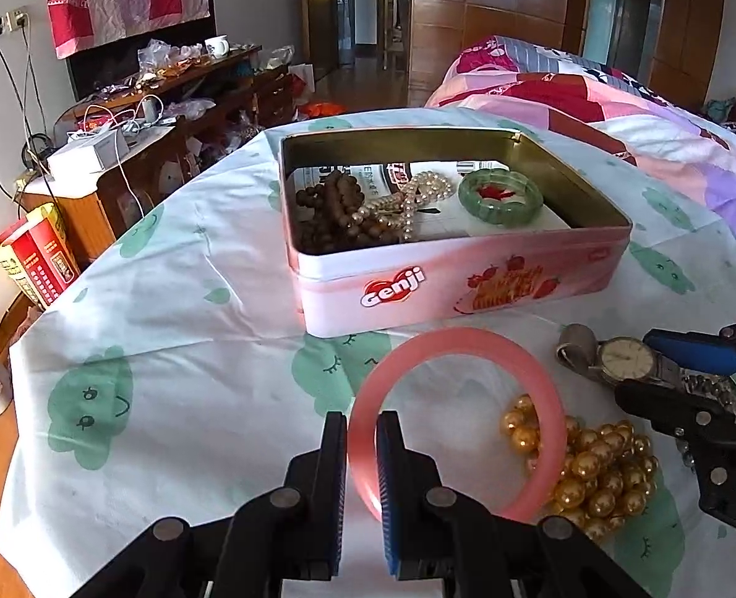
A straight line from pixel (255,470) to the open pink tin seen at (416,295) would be 103mm long.
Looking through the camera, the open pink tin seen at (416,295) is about 174mm away.
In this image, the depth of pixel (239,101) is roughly 1444mm.
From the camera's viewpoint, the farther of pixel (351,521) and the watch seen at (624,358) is the watch seen at (624,358).
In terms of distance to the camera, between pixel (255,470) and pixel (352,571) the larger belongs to pixel (255,470).
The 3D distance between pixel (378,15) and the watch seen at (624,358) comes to 5004mm.
